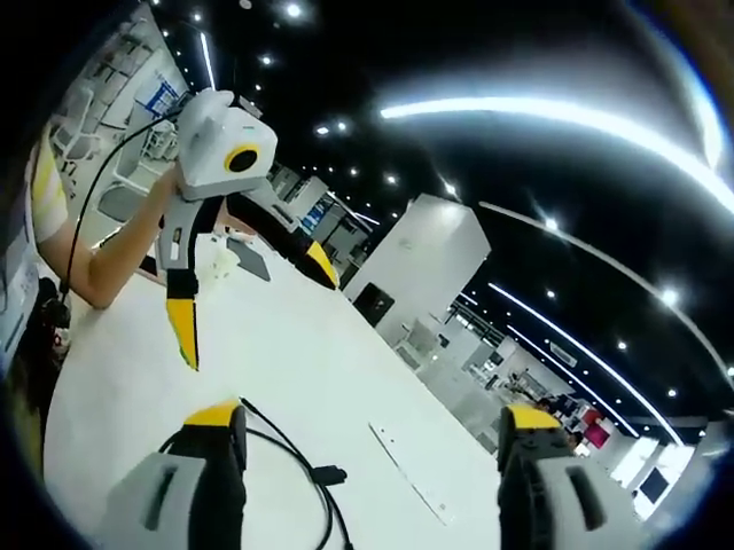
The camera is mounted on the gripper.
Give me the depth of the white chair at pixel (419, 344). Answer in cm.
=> 275.3 centimetres
